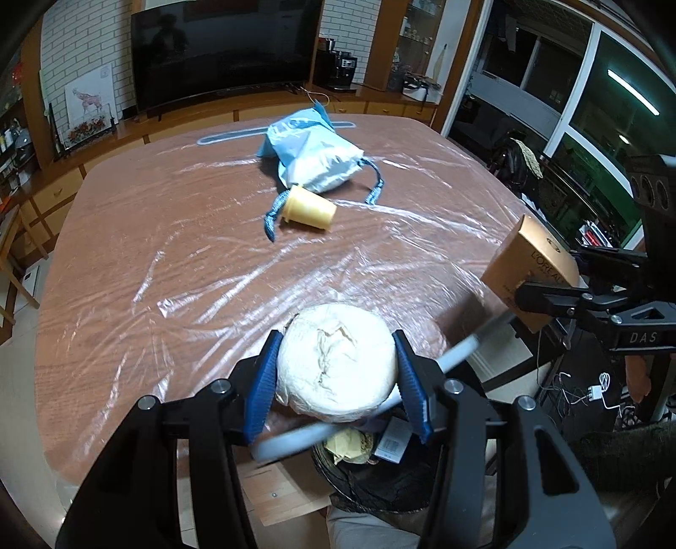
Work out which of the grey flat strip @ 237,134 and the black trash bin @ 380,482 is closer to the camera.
Of the grey flat strip @ 237,134 and the black trash bin @ 380,482, nearest the camera position is the black trash bin.

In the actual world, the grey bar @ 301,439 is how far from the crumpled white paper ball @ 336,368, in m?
The grey bar @ 301,439 and the crumpled white paper ball @ 336,368 are 0.055m apart.

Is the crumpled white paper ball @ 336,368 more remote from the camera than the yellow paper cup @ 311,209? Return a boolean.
False

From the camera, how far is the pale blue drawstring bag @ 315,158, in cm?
In camera coordinates, the pale blue drawstring bag @ 315,158 has a depth of 23.0cm.

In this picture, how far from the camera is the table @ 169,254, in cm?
From the viewpoint of this photo, the table @ 169,254 is 19.0cm away.

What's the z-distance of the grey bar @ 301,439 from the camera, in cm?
From the lens, the grey bar @ 301,439 is about 11.4cm away.

